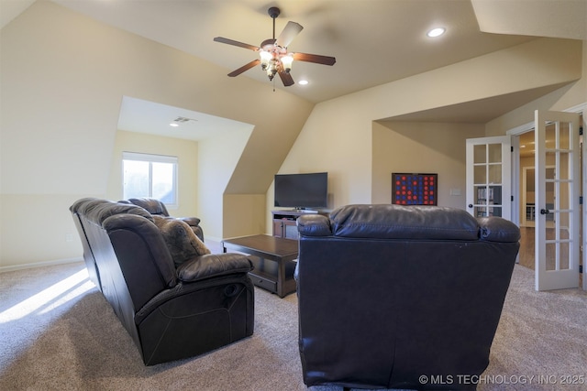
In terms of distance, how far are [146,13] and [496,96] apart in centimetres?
417

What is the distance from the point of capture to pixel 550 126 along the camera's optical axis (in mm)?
3262

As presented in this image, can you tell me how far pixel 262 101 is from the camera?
4.67m

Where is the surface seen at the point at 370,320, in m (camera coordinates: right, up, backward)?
(0.35, -0.57, -1.22)

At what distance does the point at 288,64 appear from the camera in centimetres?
258

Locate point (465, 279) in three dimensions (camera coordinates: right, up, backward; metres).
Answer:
(0.73, -0.36, -1.15)

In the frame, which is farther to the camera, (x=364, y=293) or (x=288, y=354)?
(x=288, y=354)

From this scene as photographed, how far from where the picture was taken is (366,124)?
15.4ft

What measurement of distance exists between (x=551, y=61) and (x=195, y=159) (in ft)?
20.9

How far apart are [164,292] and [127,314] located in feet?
1.25

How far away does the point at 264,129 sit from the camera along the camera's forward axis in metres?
5.18

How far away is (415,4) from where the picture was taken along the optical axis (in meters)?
2.49

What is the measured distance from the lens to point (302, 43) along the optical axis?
3.17m

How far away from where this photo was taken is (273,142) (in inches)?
219

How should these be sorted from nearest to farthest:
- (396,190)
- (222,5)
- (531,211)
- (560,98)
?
(222,5) → (560,98) → (396,190) → (531,211)

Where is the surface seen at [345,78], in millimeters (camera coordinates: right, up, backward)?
(799, 1810, -4141)

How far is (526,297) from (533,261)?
5.67ft

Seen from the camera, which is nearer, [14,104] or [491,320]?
[491,320]

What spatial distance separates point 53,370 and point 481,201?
5.17 m

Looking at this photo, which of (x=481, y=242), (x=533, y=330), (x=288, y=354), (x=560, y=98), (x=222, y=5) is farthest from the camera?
(x=560, y=98)

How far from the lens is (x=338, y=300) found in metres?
1.21

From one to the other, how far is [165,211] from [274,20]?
3199 millimetres

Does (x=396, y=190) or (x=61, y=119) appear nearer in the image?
(x=61, y=119)
